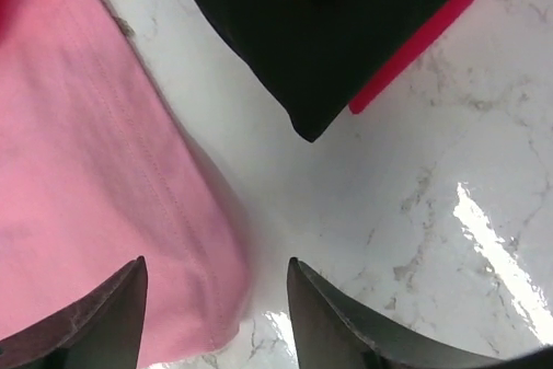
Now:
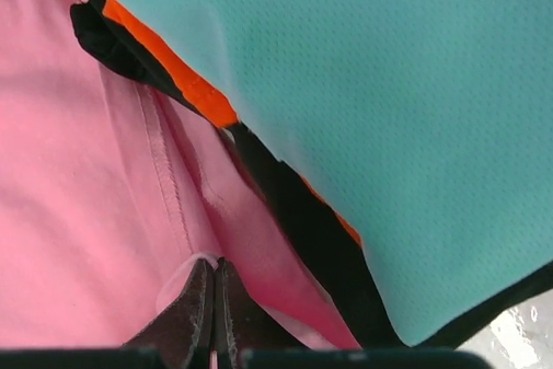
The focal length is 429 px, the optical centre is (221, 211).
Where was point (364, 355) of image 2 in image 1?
on the gripper
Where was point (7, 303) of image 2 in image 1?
out of view
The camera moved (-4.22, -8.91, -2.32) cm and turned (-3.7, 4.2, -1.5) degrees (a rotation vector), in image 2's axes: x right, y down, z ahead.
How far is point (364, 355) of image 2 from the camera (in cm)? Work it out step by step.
In image 1: it moves with the camera, so can't triangulate
Estimated depth ~ 3.4 cm
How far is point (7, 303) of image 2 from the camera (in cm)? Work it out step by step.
In image 1: out of view, so can't triangulate
Estimated depth ~ 24.6 cm
